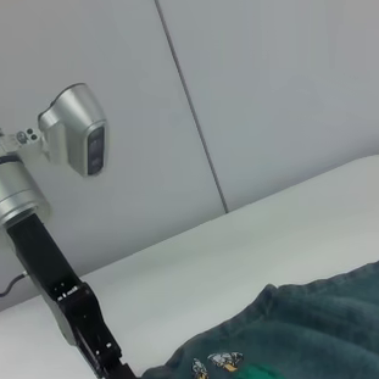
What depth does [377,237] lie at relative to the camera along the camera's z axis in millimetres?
680

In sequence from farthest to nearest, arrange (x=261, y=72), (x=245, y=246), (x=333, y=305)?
(x=261, y=72)
(x=245, y=246)
(x=333, y=305)

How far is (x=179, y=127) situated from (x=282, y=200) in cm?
15.1

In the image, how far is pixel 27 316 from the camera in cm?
79.3

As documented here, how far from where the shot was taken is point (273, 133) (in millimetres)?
935

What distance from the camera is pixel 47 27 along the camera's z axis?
0.822 metres

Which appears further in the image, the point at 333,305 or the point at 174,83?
the point at 174,83

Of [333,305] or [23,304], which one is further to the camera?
[23,304]

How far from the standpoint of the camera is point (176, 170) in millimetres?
903

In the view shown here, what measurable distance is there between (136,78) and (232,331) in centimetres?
38.9

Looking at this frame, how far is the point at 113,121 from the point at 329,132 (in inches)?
11.09

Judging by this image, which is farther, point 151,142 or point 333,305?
point 151,142

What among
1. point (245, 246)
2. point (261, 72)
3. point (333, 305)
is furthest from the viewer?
point (261, 72)

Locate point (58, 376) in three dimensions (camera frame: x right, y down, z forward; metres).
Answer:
(-0.111, 0.159, 0.620)

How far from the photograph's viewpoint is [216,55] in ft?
2.929

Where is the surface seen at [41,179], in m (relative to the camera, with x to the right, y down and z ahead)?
(-0.173, -0.012, 0.851)

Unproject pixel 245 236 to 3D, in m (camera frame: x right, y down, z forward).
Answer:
(0.061, 0.052, 0.806)

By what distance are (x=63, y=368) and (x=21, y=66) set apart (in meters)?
0.359

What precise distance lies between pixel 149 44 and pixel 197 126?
115 mm

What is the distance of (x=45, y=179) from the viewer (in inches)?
33.58

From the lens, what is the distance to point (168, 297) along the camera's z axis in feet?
2.321

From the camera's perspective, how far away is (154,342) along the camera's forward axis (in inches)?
24.38

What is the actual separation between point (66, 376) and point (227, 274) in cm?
18.8
